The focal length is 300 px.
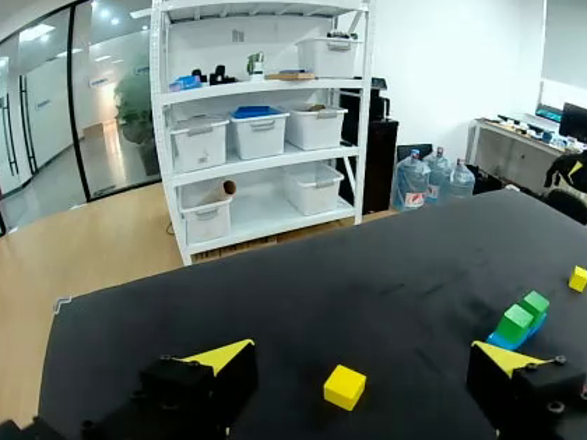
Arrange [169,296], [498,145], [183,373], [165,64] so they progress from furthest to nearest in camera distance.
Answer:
[498,145] > [165,64] > [169,296] > [183,373]

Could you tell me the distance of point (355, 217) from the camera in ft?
6.17

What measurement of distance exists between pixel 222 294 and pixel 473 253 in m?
0.42

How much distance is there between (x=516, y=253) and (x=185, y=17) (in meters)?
1.92

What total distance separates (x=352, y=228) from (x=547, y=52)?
3.36 meters

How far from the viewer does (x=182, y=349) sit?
1.029 feet

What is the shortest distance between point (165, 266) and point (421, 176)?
182.7 centimetres

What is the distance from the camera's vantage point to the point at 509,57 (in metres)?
2.16

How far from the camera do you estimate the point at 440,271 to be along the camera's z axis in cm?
41.3

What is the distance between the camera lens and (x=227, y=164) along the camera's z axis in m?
1.45

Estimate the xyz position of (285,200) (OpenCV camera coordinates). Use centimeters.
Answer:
(-5.2, -12.7, 193.0)

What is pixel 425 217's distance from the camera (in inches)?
22.47

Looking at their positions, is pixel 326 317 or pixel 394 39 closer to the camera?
pixel 326 317

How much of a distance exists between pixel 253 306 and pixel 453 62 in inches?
107.12

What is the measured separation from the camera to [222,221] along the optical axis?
1574mm

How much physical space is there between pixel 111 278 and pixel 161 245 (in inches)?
17.41

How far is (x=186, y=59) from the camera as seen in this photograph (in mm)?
1533

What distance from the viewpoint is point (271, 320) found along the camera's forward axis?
354 millimetres

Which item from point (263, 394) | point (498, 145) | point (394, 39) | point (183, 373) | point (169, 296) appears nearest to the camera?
point (183, 373)

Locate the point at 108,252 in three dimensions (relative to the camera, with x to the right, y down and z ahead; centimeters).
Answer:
(-139.0, 20.2, 185.6)

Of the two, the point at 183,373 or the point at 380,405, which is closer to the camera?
the point at 183,373

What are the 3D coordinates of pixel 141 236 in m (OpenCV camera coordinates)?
(-1.162, 0.105, 2.020)

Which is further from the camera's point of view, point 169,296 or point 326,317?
point 169,296
